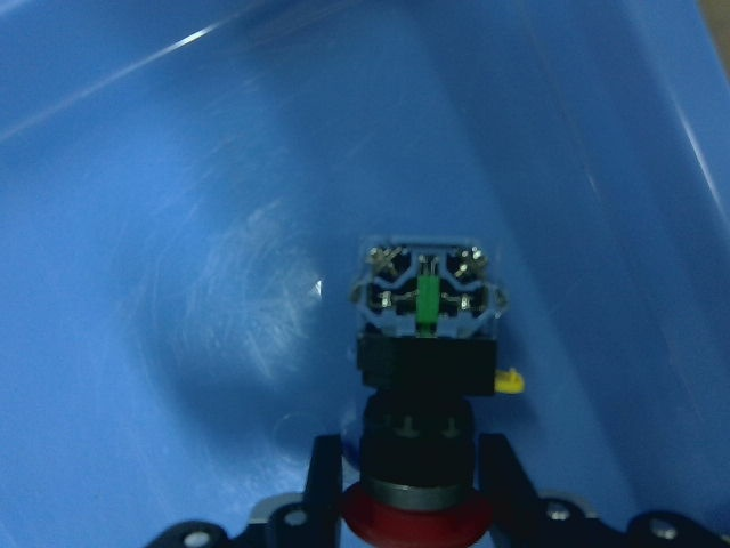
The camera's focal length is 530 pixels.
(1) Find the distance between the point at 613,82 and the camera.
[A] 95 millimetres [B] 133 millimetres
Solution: B
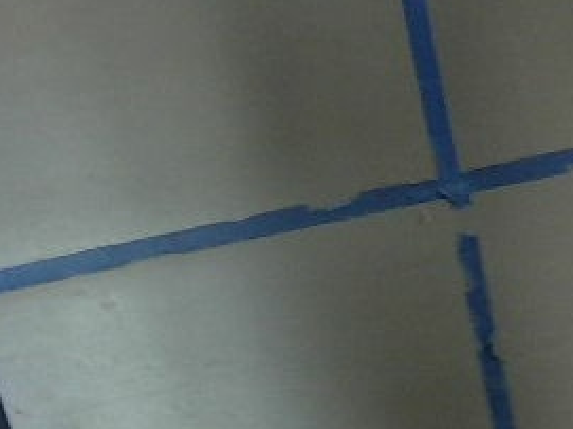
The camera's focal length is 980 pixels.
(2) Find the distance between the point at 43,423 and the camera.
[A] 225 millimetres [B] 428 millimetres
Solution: B
